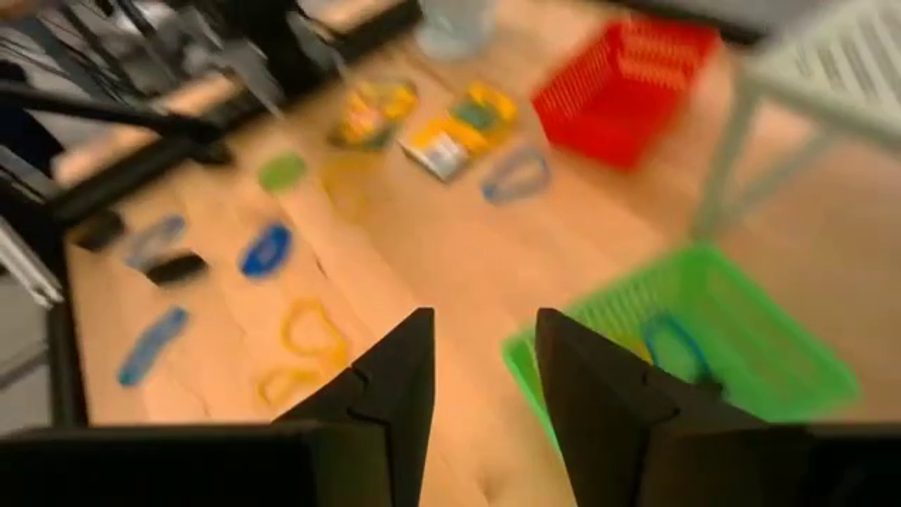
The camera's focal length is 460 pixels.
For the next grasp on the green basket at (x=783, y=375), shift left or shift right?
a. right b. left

a

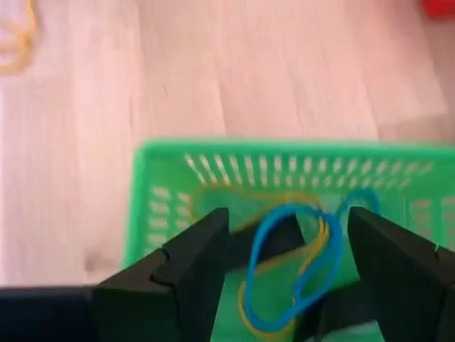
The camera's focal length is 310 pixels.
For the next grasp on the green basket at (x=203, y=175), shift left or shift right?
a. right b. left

b

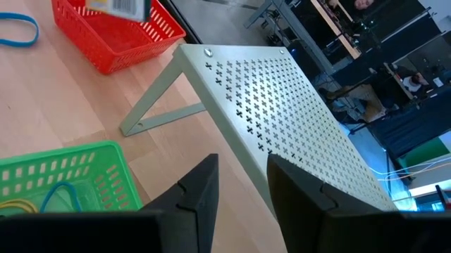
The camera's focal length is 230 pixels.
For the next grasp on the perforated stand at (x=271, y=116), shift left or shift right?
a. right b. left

a

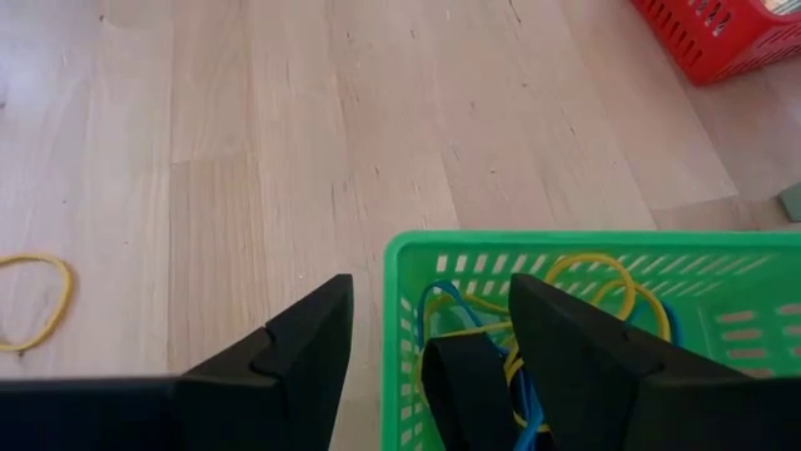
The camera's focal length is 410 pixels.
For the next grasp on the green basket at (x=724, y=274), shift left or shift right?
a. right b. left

a

